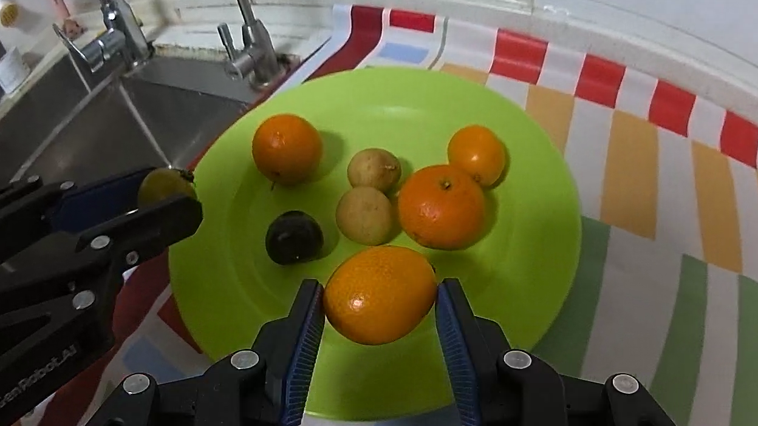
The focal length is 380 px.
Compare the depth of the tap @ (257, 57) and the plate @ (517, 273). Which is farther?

The tap, by depth.

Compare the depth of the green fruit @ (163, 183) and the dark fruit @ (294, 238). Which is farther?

The dark fruit, by depth.

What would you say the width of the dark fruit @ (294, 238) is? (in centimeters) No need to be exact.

I'd say 3 centimeters.

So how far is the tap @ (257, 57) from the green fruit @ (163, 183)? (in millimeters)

Estimated: 196 millimeters.

